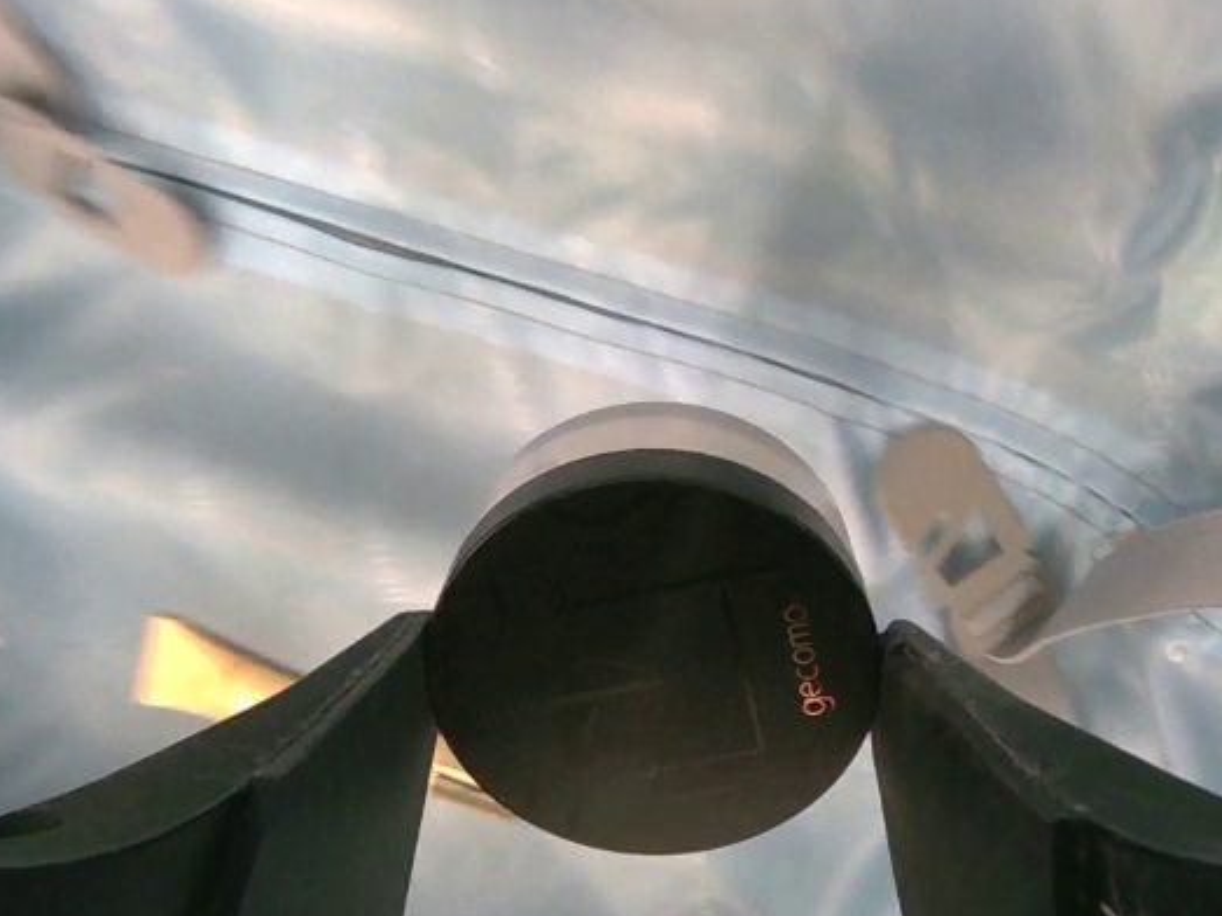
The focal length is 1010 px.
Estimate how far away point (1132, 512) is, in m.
0.250
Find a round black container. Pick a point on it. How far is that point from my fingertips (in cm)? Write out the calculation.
Where the fingertips would meet: at (649, 640), depth ≈ 14.9 cm
Round black container: at (650, 634), depth ≈ 12.9 cm
Ahead = object depth − fingertip depth = 12.9 − 14.9 = -2.0 cm
Right of the fingertips ≈ 0.1 cm
Down from the fingertips ≈ -0.3 cm
Straight-line distance = √(ahead² + right² + down²) = √((-2.0)² + 0.1² + (-0.3)²) = 2.0 cm
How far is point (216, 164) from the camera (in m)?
0.263
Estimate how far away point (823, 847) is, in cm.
29.2
